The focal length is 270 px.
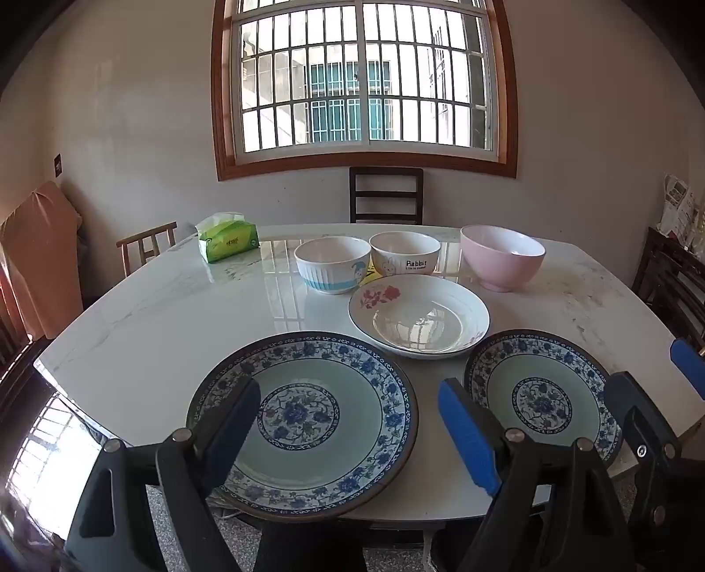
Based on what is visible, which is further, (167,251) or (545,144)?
(545,144)

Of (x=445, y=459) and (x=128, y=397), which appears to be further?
(x=128, y=397)

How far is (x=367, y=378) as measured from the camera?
0.244 m

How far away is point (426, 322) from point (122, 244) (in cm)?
162.7

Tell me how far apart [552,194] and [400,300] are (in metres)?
1.370

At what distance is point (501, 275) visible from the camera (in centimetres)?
34.6

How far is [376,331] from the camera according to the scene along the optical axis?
317 millimetres

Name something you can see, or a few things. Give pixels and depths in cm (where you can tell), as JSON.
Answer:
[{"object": "Rabbit bowl", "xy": [405, 253]}, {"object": "white flower plate", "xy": [419, 317], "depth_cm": 34.0}, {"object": "pink bowl", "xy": [502, 258], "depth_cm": 32.4}, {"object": "white marble table", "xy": [154, 317], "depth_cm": 36.4}, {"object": "green tissue pack", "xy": [228, 240], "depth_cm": 54.5}, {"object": "dark chair", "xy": [385, 196], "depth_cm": 116.7}]

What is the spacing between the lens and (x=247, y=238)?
57.4cm

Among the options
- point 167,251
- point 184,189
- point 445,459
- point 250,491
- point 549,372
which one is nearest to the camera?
point 250,491

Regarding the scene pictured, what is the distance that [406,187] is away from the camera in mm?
1162

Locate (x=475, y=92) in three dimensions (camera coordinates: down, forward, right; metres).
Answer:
(-1.160, 1.011, 0.698)

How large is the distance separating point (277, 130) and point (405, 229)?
1.085 metres

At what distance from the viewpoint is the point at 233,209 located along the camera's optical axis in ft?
4.171

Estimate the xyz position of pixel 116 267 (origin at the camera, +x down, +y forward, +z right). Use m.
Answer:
(-0.289, 1.509, -1.798)

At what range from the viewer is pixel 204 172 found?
116.5 centimetres

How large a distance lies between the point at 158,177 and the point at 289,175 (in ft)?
2.759

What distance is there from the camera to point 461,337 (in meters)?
0.298
